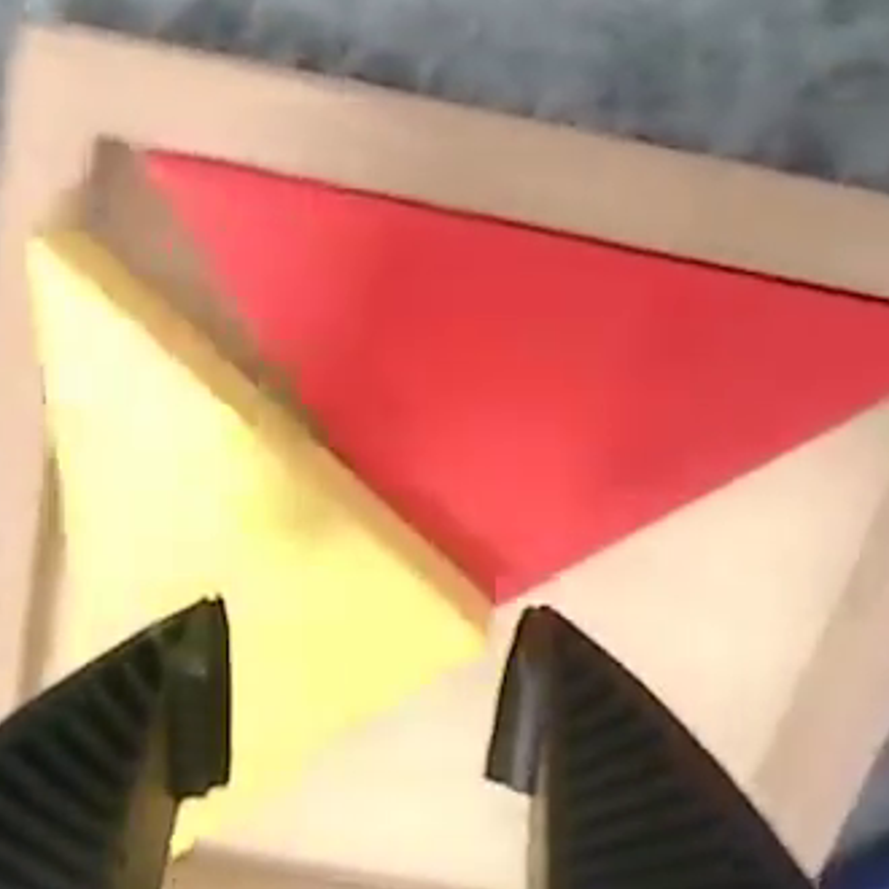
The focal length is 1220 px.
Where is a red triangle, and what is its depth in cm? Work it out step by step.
Location: (537, 391)
Endpoints: (500, 597), (574, 238)
Span in the image = sqrt((574 - 500)^2 + (597 - 238)^2) = 367 px
True span: about 4.5 cm
Depth = focal length * true span / span in the image = 1220 * 4.5 / 367 = 15.0 cm
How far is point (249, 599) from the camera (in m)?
0.152
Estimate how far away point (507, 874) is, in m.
0.180
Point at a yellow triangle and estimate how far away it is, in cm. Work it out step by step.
Location: (198, 488)
Endpoints: (33, 292), (339, 736)
Span in the image = sqrt((339 - 33)^2 + (736 - 292)^2) = 539 px
True span: about 6.9 cm
Depth = focal length * true span / span in the image = 1220 * 6.9 / 539 = 15.6 cm
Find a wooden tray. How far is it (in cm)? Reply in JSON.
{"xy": [820, 569], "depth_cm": 15.8}
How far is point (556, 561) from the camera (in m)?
0.149
